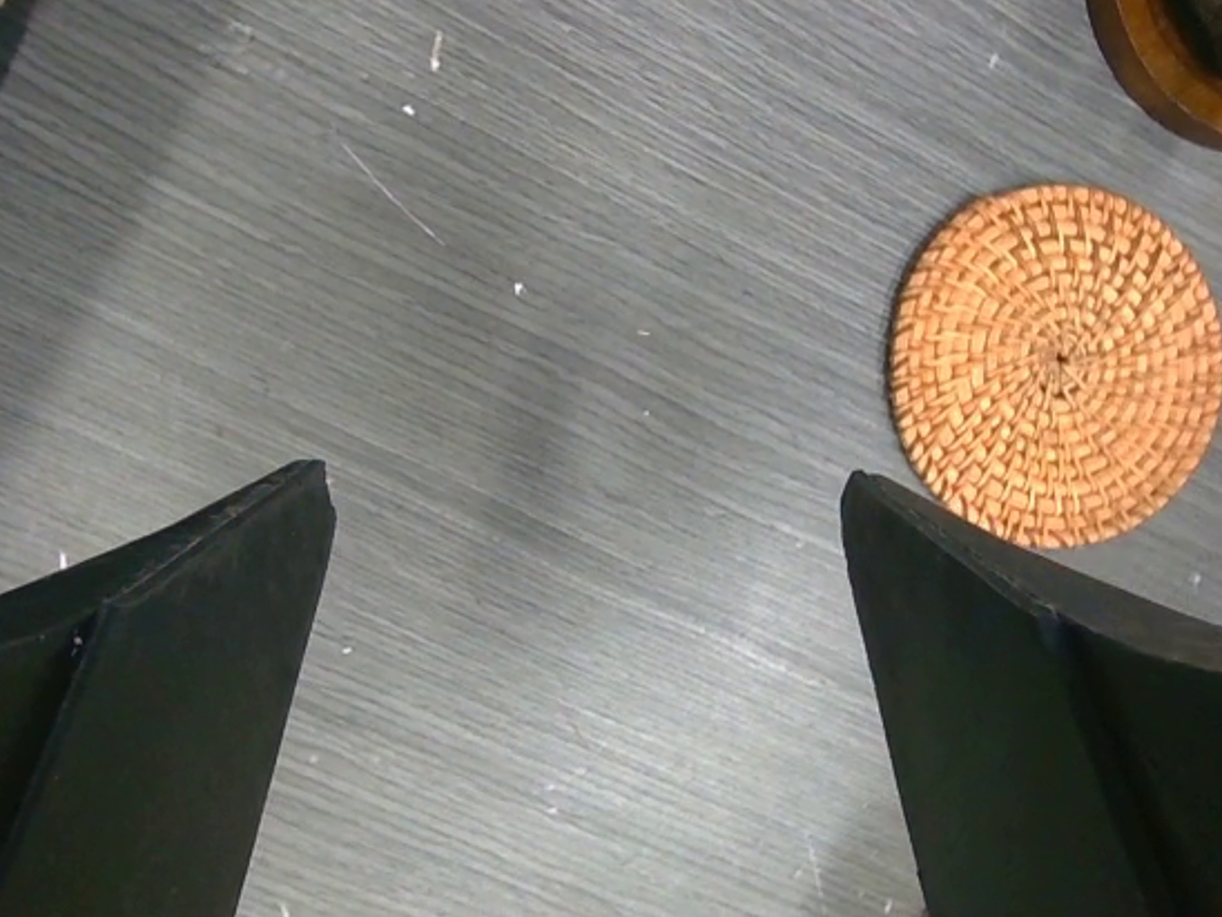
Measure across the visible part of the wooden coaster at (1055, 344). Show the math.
True size ≈ 10.5 cm
Opposite edges: (1058, 186), (1058, 545)
Size in the image = 545 − 186 = 359 px
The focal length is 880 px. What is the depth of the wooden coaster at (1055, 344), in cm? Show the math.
Distance from the camera = focal length × true size ÷ size in the image = 880 × 10.5 ÷ 359 = 25.7 cm
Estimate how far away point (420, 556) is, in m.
0.235
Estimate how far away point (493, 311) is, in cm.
23.7
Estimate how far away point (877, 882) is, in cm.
25.4
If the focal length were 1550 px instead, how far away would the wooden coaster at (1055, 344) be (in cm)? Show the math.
Distance from the camera = focal length × true size ÷ size in the image = 1550 × 10.5 ÷ 359 = 45.3 cm
